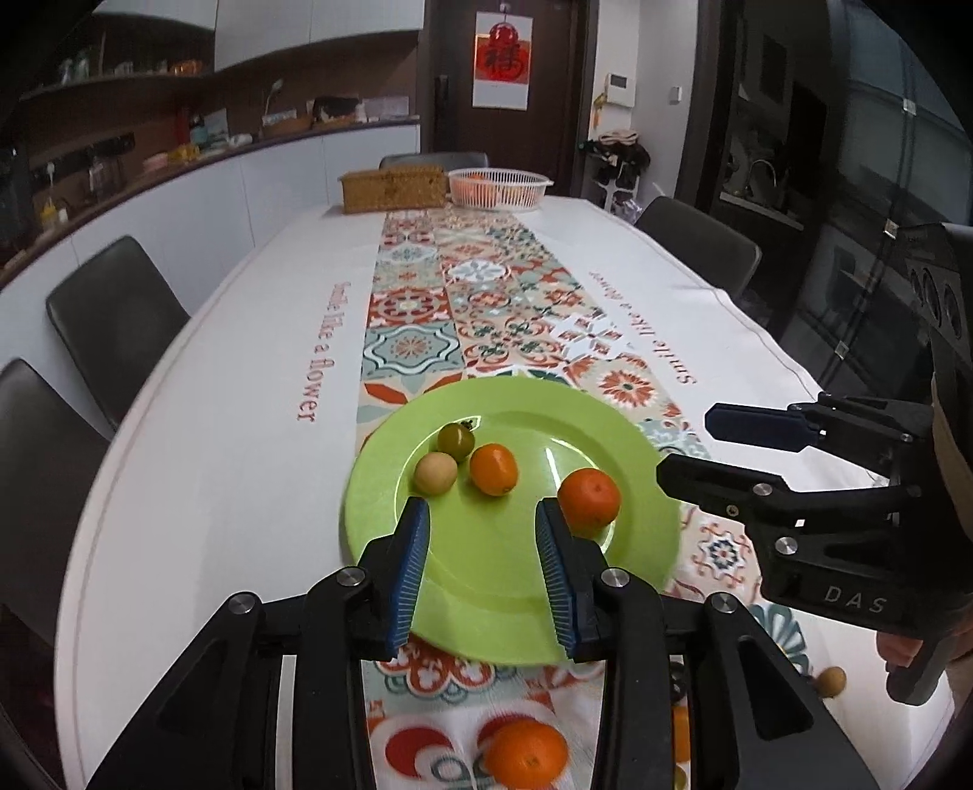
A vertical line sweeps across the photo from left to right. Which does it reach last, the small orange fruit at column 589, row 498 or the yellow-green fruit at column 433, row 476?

the small orange fruit

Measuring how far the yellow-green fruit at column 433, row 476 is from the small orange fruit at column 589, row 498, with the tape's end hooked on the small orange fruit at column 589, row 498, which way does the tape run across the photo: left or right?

left

